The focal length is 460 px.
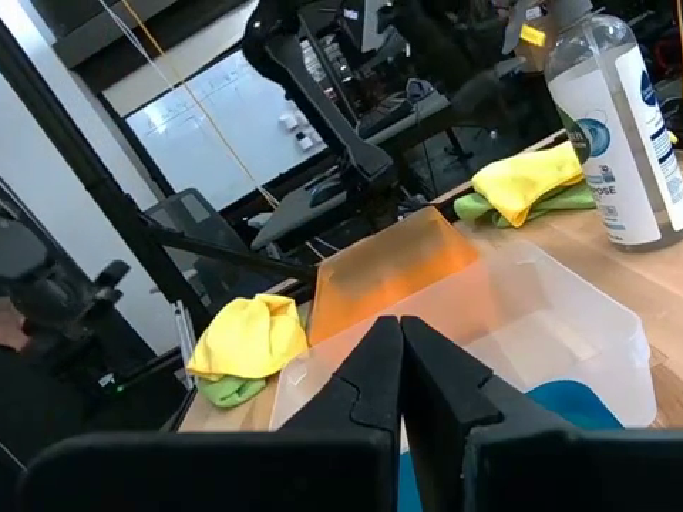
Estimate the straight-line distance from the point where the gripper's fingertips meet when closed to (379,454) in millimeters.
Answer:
75

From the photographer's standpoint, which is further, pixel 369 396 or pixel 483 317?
pixel 483 317

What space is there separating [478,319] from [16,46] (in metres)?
0.735

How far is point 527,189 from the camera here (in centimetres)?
58.4

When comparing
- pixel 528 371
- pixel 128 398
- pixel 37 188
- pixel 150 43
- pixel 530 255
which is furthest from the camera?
pixel 150 43

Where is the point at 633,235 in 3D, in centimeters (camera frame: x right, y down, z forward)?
(26.6, -1.9, 40.6)

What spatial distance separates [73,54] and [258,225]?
2291 mm

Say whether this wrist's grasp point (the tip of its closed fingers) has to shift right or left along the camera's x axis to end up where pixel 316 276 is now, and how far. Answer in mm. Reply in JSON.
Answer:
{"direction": "left", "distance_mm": 55}

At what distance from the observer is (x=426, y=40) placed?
1.738ft

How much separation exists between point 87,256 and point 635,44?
10.930ft

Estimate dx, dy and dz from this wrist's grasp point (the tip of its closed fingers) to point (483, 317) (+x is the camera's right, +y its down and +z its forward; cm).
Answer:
(12.2, 4.1, 32.9)

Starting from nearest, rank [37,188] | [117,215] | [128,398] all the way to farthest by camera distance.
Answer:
[117,215] → [128,398] → [37,188]

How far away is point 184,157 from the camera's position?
3.599 m

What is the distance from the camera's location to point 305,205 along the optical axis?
130.6 cm

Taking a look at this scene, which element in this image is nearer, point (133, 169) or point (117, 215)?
point (117, 215)

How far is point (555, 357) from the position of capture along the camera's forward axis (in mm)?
358

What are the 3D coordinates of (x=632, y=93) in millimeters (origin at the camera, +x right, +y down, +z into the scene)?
(233, -130, 357)

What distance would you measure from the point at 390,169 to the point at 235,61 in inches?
125.52

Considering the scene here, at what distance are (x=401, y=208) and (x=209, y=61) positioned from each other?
331.7 cm

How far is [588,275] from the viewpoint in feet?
1.411

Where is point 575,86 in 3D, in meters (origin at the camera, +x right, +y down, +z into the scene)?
(0.192, -0.140, 0.369)

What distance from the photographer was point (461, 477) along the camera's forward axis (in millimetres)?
61

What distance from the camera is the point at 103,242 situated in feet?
10.102

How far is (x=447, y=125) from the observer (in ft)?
3.546

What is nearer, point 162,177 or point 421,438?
point 421,438

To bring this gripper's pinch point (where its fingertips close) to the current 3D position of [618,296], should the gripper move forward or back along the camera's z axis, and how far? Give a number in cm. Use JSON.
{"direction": "forward", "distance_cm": 27.3}

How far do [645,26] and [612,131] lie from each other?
2.524 metres
